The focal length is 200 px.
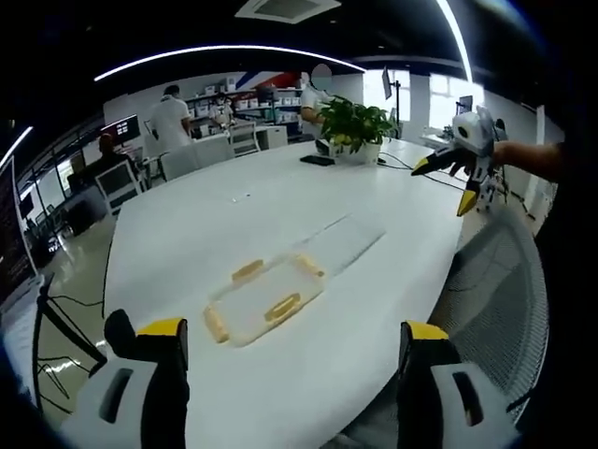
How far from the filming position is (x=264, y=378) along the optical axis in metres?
0.194

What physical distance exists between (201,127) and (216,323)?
5.657 meters

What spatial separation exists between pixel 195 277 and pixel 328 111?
33.99 inches

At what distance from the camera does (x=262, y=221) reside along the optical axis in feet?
1.609

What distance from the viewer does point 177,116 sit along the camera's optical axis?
1.882 metres

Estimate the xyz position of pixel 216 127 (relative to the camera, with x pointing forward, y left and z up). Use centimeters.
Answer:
(453.6, 216.8, 279.5)

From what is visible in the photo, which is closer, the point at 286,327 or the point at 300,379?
the point at 300,379

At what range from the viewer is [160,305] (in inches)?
10.99

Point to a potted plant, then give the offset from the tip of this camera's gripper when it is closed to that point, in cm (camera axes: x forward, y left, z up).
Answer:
[355, 131], offset (65.8, -26.9, 49.7)

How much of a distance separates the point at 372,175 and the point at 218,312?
2.409ft

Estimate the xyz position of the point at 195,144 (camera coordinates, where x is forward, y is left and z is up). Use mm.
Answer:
(1009, 610, 524)

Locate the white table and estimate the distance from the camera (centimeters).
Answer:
[234, 225], 48.2 centimeters

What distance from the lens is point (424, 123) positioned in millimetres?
3753

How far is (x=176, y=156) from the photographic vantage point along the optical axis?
94.2 centimetres

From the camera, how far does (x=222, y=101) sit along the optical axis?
4.292 metres

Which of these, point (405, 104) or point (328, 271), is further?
point (405, 104)

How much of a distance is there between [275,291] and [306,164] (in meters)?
0.723

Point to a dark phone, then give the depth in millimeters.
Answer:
[316,160], 906 millimeters

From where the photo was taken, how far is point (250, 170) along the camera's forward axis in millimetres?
859

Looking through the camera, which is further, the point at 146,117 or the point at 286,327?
the point at 146,117

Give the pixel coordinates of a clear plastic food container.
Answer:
(263, 302)
